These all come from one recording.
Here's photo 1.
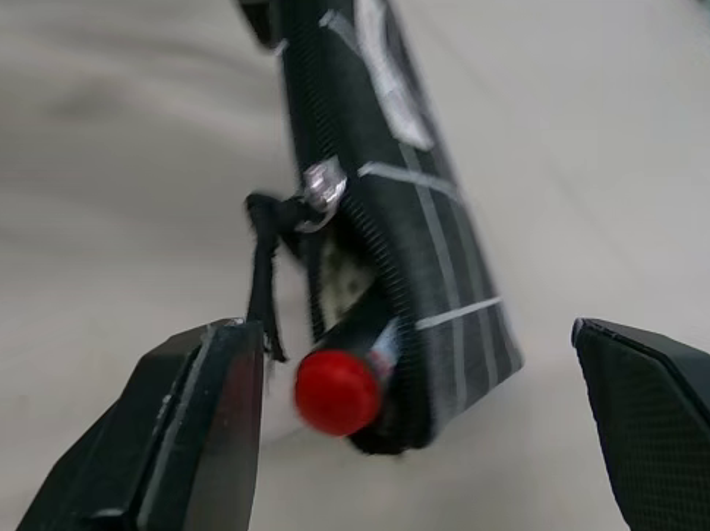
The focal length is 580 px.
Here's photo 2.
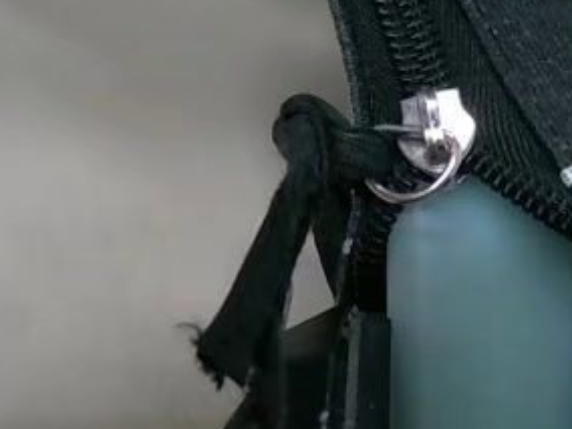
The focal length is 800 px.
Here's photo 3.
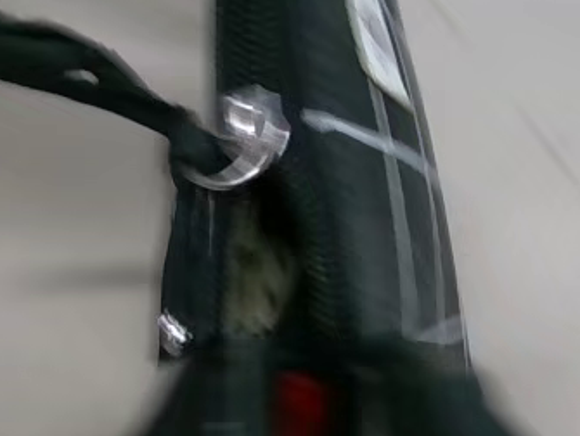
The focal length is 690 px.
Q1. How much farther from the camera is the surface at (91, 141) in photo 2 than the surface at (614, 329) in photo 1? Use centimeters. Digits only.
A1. 9.6

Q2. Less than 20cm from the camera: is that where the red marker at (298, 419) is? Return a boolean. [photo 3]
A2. true

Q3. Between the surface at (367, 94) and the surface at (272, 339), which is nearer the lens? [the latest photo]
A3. surface at (272, 339)

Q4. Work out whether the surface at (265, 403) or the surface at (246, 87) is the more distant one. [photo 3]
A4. surface at (246, 87)

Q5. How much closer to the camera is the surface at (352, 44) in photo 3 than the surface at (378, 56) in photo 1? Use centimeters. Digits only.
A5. 3.3

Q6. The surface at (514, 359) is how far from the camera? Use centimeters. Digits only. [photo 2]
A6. 7.8

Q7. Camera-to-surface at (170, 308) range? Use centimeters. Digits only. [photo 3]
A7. 9.3

